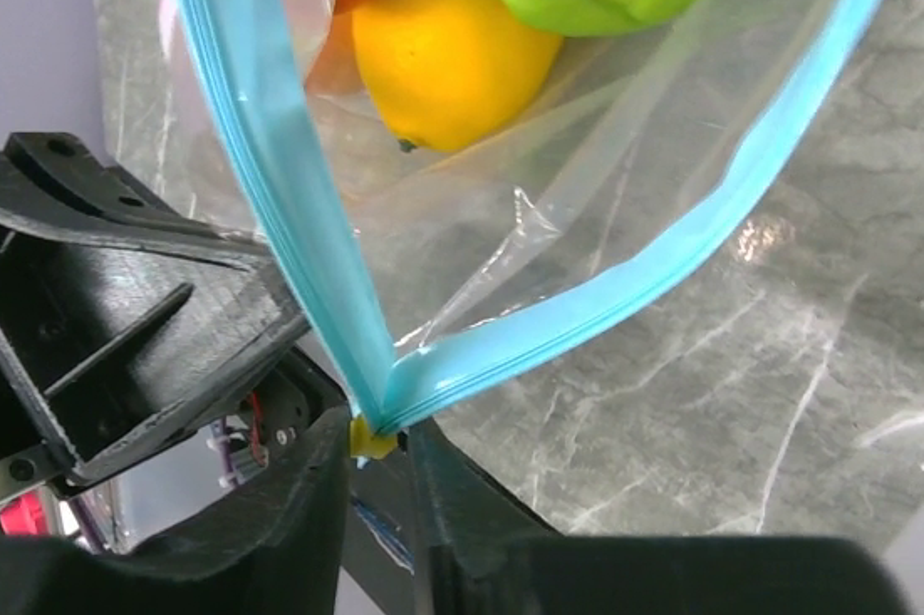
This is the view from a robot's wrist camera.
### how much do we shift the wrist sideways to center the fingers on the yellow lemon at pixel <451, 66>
Right 1.9 cm

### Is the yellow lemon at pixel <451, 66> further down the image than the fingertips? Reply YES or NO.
NO

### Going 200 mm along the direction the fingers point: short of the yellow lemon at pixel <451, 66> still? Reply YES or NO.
NO

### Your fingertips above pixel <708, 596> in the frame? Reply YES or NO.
YES

